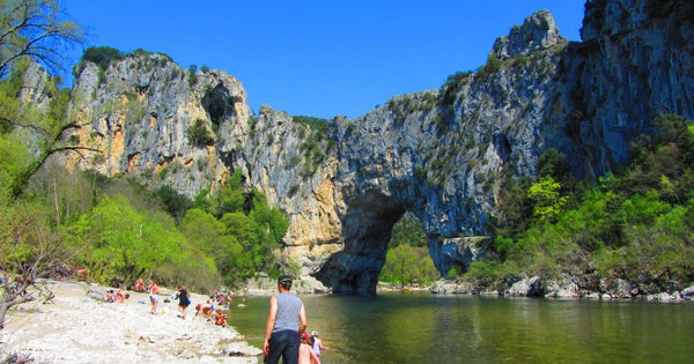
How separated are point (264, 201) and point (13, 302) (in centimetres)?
6570

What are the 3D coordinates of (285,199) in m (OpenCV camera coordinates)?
(-8.84, 2.48, 71.38)

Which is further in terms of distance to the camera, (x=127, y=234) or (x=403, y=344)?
(x=127, y=234)

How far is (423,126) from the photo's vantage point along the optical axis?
59969 millimetres

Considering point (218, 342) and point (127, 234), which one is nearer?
point (218, 342)

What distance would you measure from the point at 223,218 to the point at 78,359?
55994 mm

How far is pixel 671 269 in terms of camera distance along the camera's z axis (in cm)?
2758

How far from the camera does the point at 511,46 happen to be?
58406mm

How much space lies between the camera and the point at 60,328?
524 inches

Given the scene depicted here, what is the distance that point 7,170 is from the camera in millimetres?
20312

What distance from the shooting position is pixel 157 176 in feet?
256

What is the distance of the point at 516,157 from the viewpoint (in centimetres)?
4988

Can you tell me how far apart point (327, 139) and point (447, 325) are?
170ft

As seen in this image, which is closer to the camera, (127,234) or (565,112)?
(127,234)

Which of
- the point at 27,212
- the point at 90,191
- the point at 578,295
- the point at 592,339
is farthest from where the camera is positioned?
the point at 90,191

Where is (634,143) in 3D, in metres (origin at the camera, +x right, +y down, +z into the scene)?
(21.93, -2.91, 38.12)

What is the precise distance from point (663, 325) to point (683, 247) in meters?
13.7

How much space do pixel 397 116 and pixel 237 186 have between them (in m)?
27.4

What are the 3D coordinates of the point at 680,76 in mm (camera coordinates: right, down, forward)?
(25038, -7897, 37500)

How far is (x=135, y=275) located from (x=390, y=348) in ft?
70.2

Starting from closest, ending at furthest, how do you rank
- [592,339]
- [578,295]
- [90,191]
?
1. [592,339]
2. [578,295]
3. [90,191]

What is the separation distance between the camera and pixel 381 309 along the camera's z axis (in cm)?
3278

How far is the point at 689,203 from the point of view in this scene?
101 feet
